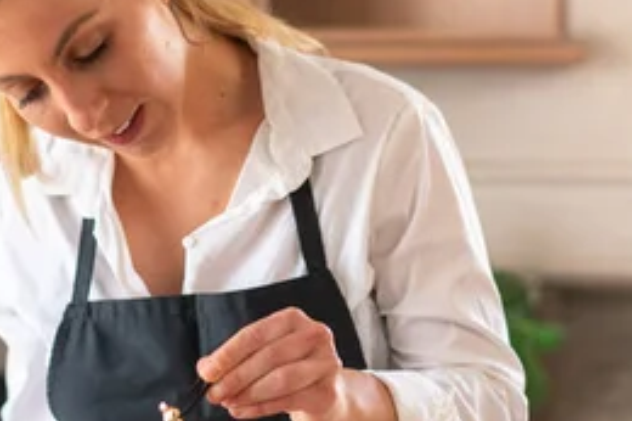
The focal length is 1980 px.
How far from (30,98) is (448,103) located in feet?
5.19

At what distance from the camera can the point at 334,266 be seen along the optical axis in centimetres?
155

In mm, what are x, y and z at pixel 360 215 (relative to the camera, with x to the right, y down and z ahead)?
(34, 4, 1531)

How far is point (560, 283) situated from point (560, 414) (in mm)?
194

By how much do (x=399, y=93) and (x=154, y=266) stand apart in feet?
0.81

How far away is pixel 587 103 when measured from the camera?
2.91m

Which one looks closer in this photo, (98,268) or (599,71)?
(98,268)

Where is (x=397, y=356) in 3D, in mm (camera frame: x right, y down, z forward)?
(62, 112, 1528)

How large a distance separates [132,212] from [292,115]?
163mm

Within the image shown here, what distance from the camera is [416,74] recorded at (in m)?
2.94

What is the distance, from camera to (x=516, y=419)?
146 centimetres

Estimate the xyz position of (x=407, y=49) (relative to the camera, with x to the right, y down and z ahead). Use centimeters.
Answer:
(12, -22, 275)

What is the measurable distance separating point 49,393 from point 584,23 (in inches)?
58.0

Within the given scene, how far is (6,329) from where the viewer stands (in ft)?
5.45

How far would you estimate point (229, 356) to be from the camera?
1208 millimetres

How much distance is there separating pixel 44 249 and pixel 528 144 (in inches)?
55.1

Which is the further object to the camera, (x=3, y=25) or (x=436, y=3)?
(x=436, y=3)

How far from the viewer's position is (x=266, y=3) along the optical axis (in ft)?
8.98

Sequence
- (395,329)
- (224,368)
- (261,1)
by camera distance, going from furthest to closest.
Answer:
(261,1)
(395,329)
(224,368)

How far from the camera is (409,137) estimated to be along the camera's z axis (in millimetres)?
1538

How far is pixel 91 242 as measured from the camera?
162 cm

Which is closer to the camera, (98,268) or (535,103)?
(98,268)

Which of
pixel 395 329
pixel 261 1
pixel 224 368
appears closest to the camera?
pixel 224 368
